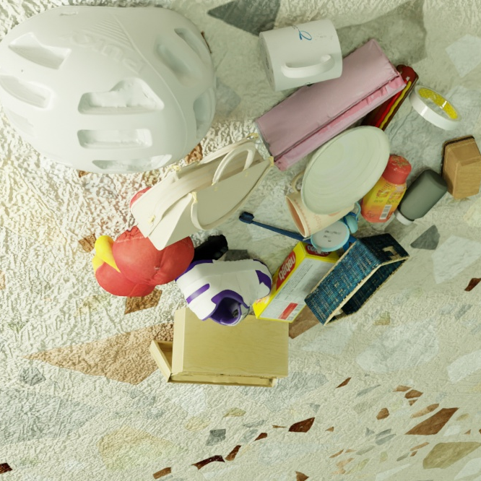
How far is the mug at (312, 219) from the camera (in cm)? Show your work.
Edge pixels: (293, 178), (353, 210)
Physical size ~ 11.9 cm
Size in pixels = sqrt((353 - 293)**2 + (210 - 178)**2) = 68 px
Focal length ~ 660 px
Depth = focal length * physical size / size in pixels = 660 * 11.9 / 68 = 115.5 cm
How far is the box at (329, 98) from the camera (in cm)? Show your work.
Edge pixels: (266, 148), (391, 63)
Physical size ~ 23.0 cm
Size in pixels = sqrt((391 - 266)**2 + (148 - 63)**2) = 151 px
Depth = focal length * physical size / size in pixels = 660 * 23.0 / 151 = 100.5 cm
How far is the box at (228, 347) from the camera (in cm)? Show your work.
Edge pixels: (151, 343), (288, 350)
Physical size ~ 28.2 cm
Size in pixels = sqrt((288 - 151)**2 + (350 - 343)**2) = 137 px
Depth = focal length * physical size / size in pixels = 660 * 28.2 / 137 = 135.9 cm
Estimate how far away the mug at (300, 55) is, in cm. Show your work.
Edge pixels: (264, 63), (340, 47)
Physical size ~ 10.9 cm
Size in pixels = sqrt((340 - 264)**2 + (63 - 47)**2) = 78 px
Depth = focal length * physical size / size in pixels = 660 * 10.9 / 78 = 92.2 cm
